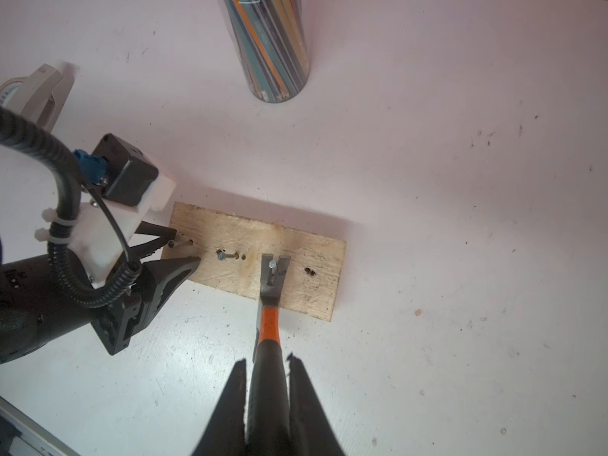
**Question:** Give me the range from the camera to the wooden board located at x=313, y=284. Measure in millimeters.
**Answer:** Approximately 268 mm

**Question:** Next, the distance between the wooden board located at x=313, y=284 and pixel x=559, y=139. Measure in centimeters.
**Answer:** Approximately 30.9 cm

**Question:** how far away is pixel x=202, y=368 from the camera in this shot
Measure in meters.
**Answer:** Approximately 0.299 m

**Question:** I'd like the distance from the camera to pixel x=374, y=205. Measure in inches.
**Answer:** Approximately 12.4 in

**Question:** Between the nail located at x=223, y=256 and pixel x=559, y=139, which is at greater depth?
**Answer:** Pixel x=559, y=139

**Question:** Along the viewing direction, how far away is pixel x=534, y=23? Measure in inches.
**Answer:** Approximately 13.3 in

